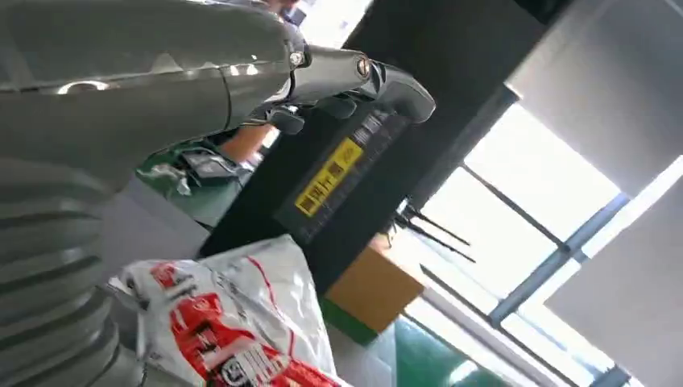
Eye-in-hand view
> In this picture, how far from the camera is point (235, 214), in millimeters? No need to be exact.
338
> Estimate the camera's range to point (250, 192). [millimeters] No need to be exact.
328
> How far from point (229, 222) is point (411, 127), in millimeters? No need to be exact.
197
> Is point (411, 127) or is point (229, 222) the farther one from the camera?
point (229, 222)
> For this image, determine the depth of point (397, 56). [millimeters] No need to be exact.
272
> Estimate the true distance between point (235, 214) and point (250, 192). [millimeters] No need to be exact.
29
